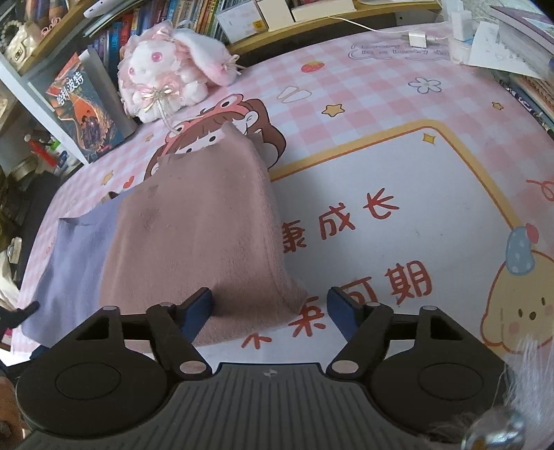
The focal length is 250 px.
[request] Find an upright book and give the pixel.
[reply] (83, 114)
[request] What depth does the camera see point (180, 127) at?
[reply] 377 mm
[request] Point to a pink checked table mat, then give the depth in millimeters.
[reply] (398, 114), 220 mm
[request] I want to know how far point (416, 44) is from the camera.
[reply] 273 mm
